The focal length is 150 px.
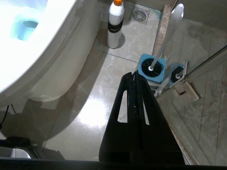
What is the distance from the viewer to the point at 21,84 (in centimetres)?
31.7

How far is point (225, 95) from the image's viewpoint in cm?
70.9

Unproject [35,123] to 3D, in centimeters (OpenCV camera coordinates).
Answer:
(-32.6, 16.0, 64.6)

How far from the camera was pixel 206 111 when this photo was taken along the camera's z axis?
0.680m

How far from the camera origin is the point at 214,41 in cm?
79.7

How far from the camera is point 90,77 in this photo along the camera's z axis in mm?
717

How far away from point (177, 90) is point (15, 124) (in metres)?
0.642

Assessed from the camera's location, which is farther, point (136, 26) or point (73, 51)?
point (136, 26)

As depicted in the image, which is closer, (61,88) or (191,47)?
(61,88)

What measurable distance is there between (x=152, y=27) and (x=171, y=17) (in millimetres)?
519

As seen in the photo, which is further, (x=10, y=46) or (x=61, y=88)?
(x=61, y=88)

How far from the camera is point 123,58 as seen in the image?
2.484 ft

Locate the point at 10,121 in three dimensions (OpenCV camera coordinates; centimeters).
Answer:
(-42.9, 15.2, 64.5)

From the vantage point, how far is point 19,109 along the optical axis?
0.662 meters

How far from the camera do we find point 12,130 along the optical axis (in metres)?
0.633

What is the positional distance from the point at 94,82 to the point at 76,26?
13.33 inches

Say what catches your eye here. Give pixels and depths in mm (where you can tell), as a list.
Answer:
- floor drain (140, 15): 840 mm
- orange cap (118, 2)
- brush (167, 35): 382 mm

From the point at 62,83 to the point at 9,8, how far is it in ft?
0.972
